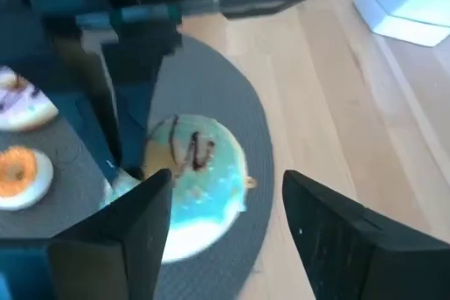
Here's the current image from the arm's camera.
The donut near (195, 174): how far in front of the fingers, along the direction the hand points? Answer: 15 millimetres
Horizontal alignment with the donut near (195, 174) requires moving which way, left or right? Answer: left
